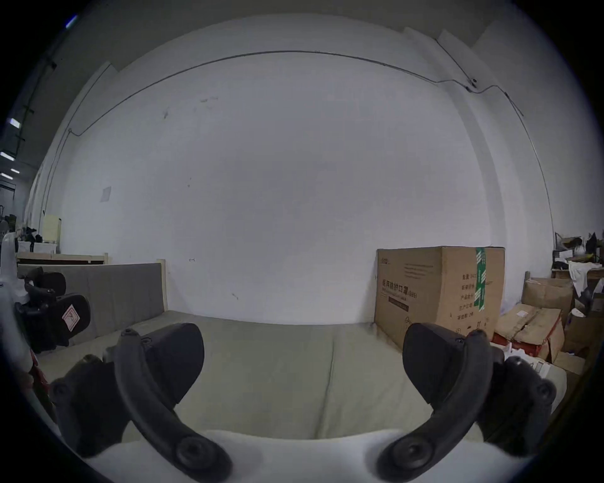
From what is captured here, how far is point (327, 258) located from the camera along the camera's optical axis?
111.1 cm

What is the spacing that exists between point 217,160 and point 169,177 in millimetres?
458

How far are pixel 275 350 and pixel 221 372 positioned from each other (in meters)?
0.28

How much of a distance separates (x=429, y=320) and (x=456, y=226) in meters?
1.05

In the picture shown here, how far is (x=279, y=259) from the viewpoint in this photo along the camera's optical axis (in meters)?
1.11

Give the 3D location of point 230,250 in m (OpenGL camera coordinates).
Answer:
(-0.468, -0.056, -1.105)

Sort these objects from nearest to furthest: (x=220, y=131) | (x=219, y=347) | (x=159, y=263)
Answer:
1. (x=219, y=347)
2. (x=159, y=263)
3. (x=220, y=131)

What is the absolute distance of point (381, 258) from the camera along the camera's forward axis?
1.06 meters

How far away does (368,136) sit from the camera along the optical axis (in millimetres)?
1171

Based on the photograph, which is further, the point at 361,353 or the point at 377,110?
the point at 377,110

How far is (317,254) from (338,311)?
39.7cm

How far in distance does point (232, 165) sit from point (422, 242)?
4.860 ft

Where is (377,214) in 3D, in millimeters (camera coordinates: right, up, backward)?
(514, 184, -1131)

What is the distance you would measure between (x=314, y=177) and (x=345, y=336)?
999 millimetres

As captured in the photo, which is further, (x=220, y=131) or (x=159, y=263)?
(x=220, y=131)

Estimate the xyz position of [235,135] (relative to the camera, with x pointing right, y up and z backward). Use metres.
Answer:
(-0.512, 0.819, -1.162)

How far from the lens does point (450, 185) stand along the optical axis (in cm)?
112.8

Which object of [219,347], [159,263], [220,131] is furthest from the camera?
[220,131]

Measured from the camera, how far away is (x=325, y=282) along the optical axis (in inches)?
43.33

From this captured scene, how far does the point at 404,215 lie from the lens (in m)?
1.13

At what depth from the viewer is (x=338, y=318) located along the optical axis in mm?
1083

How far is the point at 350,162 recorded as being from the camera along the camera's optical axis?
45.42 inches

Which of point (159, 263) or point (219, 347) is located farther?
point (159, 263)
